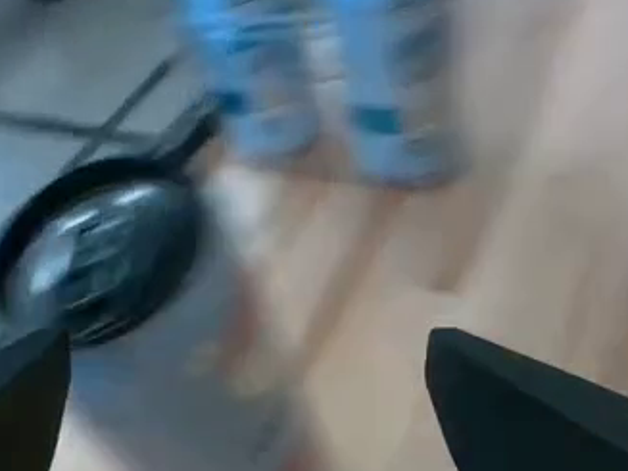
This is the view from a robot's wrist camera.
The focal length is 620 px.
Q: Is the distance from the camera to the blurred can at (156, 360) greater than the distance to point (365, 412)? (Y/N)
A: N
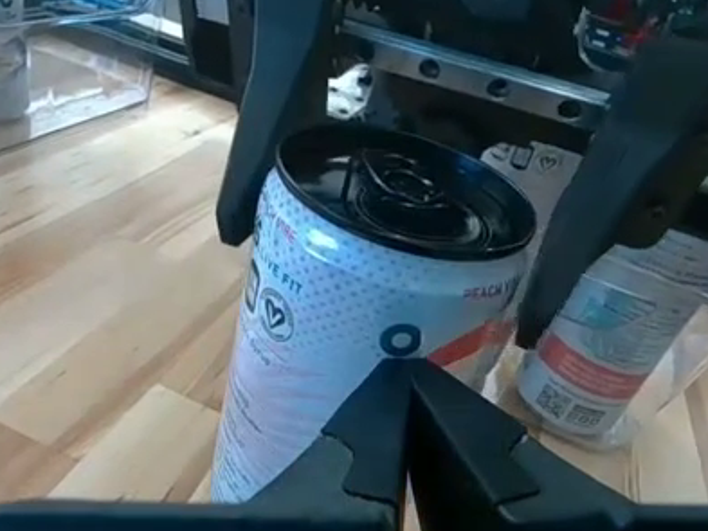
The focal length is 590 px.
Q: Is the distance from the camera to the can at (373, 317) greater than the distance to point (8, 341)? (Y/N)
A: N
